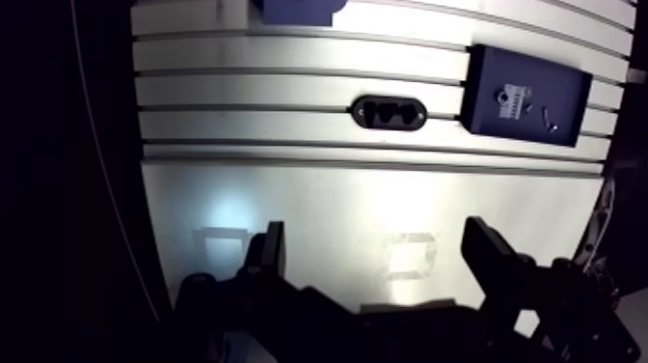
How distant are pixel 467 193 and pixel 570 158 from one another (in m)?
0.219

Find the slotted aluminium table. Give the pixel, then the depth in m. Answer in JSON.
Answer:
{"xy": [318, 193], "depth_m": 0.532}

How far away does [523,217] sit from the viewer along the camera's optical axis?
22.11 inches

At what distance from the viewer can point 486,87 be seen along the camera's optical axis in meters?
0.465

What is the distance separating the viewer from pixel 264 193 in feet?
1.731

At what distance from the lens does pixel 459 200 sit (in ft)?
1.784

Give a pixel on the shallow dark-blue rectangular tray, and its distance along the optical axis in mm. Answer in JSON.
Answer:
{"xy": [574, 91], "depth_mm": 464}

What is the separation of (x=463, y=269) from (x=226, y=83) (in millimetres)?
505

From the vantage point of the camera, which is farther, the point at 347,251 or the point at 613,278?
the point at 613,278

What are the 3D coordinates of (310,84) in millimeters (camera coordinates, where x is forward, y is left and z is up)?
(469, -1, 131)

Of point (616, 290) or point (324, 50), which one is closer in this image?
point (324, 50)

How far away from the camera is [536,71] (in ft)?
1.491

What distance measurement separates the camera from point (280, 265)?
138 millimetres

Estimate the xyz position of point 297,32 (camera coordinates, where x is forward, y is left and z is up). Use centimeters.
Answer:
(44.0, 1.6, 19.3)

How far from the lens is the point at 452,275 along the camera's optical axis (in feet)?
2.016

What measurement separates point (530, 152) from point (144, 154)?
600mm

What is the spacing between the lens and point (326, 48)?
0.448 m

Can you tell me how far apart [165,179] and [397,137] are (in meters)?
0.337

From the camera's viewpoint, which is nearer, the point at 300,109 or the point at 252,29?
the point at 252,29

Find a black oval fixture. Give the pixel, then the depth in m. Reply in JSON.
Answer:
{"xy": [390, 112], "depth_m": 0.475}

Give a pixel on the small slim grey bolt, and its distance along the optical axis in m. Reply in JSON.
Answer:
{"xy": [547, 119], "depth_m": 0.483}
